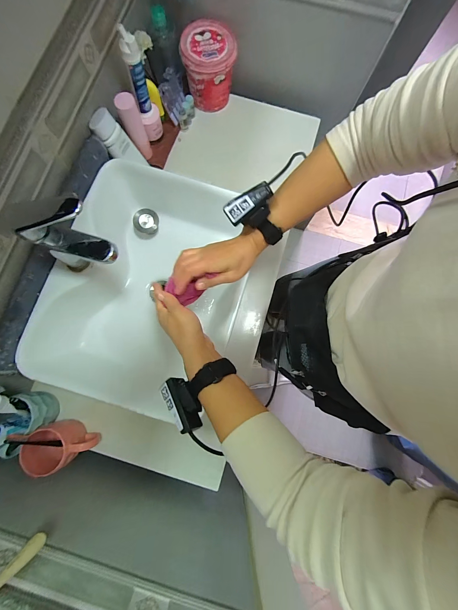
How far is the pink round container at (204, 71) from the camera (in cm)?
66.1
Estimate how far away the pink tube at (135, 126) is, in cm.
60.0
